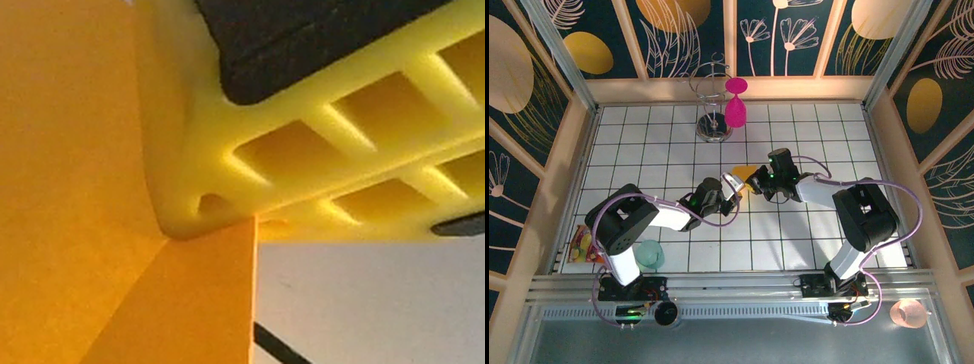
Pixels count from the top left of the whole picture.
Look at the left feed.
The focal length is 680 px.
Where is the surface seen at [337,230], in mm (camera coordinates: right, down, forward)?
(13, 7, 94)

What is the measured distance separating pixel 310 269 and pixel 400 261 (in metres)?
0.020

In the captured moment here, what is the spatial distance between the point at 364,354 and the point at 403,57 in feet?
0.310

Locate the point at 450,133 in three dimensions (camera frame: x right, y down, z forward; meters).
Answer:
(0.020, -0.005, 0.071)

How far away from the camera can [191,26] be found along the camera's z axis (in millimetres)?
69

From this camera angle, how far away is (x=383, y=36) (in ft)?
0.193

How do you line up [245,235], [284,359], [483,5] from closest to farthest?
[483,5] < [245,235] < [284,359]

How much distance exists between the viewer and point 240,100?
66mm

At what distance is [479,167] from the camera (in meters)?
0.081

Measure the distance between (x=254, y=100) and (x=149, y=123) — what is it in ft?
0.081

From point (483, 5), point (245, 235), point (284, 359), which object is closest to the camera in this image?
point (483, 5)

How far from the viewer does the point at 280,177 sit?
80 mm

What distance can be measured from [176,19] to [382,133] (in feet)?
0.080

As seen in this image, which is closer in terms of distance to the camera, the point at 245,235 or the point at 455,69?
the point at 455,69

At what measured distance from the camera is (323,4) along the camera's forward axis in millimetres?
57

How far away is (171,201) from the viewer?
8.6 centimetres

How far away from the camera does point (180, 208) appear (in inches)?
3.40

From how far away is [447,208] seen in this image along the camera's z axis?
0.087 meters

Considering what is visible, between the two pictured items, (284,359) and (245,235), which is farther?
(284,359)

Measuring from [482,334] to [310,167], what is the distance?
0.287 feet

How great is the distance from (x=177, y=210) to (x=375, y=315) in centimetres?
7.5

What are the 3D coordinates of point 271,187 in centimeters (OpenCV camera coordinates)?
(0.3, 0.1, 8.1)
